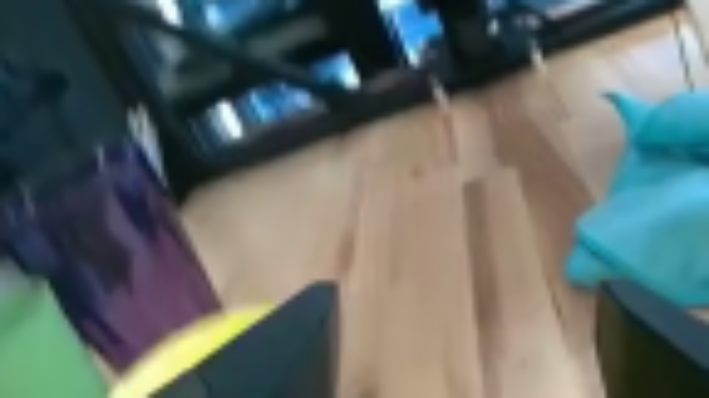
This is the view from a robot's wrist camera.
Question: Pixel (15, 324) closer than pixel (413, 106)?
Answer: yes

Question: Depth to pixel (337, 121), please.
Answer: 78.7 cm

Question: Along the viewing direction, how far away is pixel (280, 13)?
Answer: 124.5 cm

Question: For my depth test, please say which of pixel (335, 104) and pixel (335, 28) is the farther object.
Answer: pixel (335, 28)

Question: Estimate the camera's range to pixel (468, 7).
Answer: 71.0 cm

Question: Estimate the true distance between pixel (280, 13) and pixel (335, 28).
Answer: 17.2 cm

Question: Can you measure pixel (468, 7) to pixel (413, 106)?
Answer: 12.3 cm

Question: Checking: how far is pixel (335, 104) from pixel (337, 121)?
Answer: 2.0 cm

